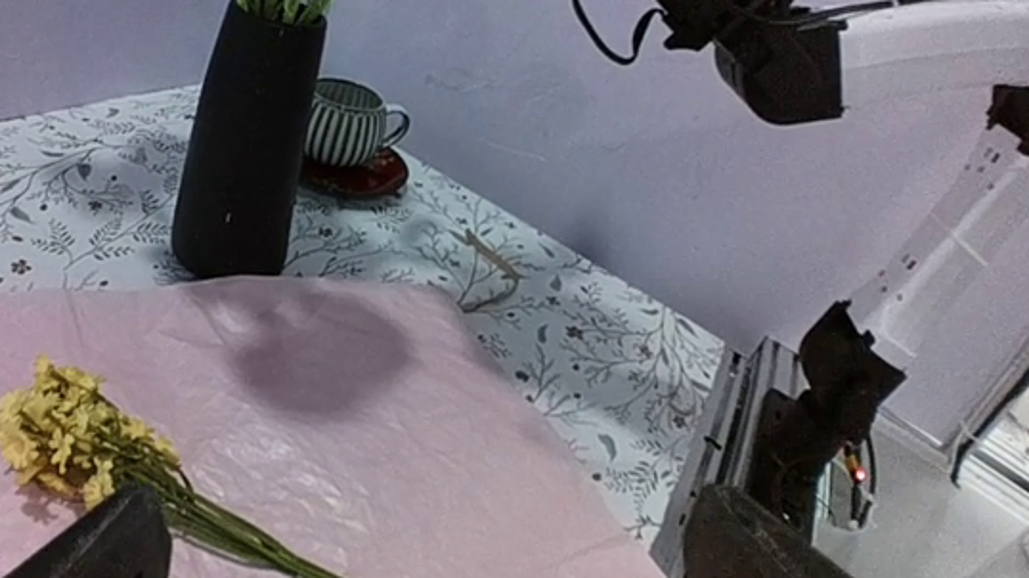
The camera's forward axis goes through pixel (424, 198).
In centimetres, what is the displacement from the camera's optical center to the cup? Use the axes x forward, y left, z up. (66.2, 7.9, 6.8)
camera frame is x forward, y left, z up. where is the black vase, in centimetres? (42.6, 11.1, 7.2)
